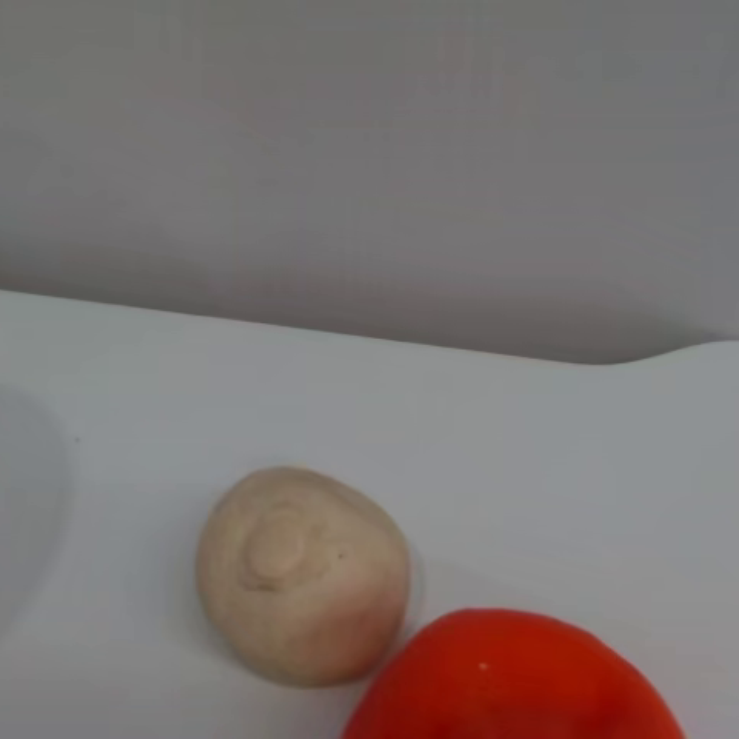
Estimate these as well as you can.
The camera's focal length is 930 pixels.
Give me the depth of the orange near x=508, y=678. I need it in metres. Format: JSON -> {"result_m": 0.221}
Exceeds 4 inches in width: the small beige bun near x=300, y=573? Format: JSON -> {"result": false}
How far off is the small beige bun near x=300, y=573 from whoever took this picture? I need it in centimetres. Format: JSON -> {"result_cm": 24.7}
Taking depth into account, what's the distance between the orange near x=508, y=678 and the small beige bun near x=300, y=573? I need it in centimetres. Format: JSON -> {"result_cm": 5.9}
